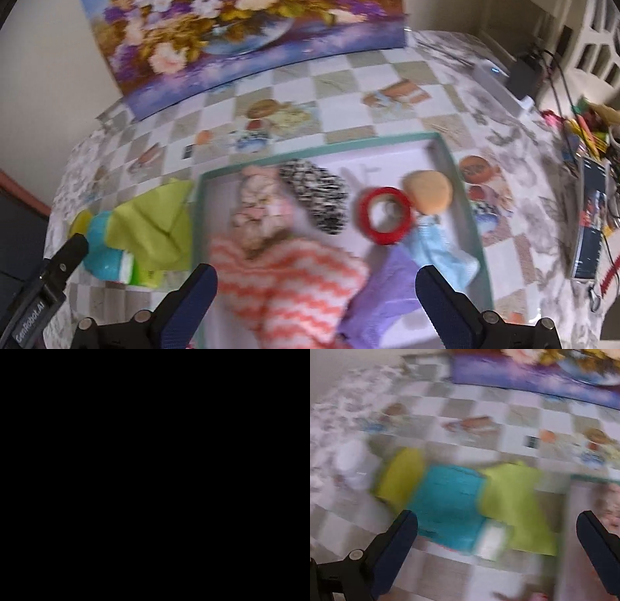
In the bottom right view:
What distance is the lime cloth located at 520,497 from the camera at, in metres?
0.276
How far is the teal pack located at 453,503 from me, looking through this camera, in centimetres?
19.7
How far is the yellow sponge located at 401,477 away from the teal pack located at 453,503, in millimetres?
67
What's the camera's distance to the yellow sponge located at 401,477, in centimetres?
21.5
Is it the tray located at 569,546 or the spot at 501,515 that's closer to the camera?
spot at 501,515
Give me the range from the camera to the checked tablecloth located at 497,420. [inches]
14.5
